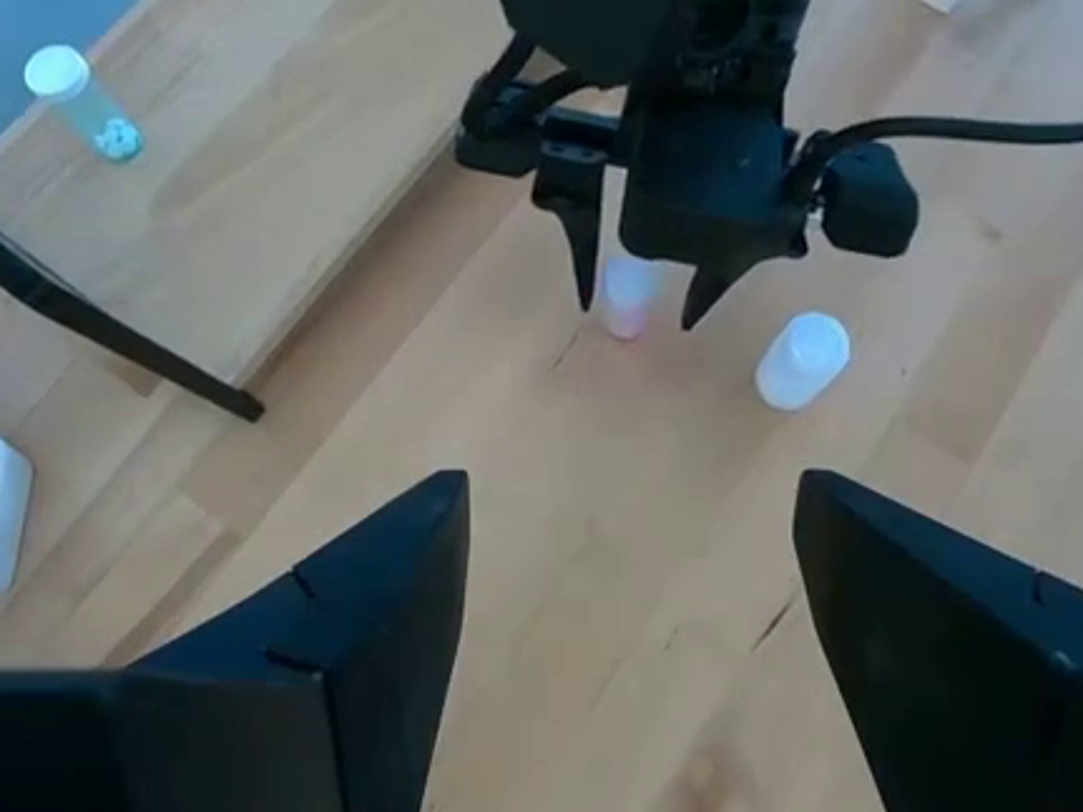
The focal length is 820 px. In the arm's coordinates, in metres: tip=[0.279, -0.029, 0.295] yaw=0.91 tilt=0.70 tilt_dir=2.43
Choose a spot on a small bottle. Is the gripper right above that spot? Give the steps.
Small bottle: at (59, 81)
Going straight down, the gripper lands at: (554, 626)
Offset right in the image ≈ -0.231 m
Offset up in the image ≈ 0.235 m
Image right, in the arm's axes = (cos(yaw), sin(yaw)) = (cos(0.91), sin(0.91)) = (0.614, 0.790)
Image up, in the arm's axes = (-sin(yaw), cos(yaw)) = (-0.790, 0.614)
Move = offset right × image right + offset up × image up = -0.231 × (0.614, 0.790) + 0.235 × (-0.790, 0.614) = (-0.327, -0.038) m
Target = tip + move = (0.279, -0.029) + (-0.327, -0.038) = (-0.048, -0.067) m
Length of the move = √((-0.327)² + (-0.038)²) = 0.329 m
Lined up (within 0.02 m)? 0.329 ≥ 0.02, so no
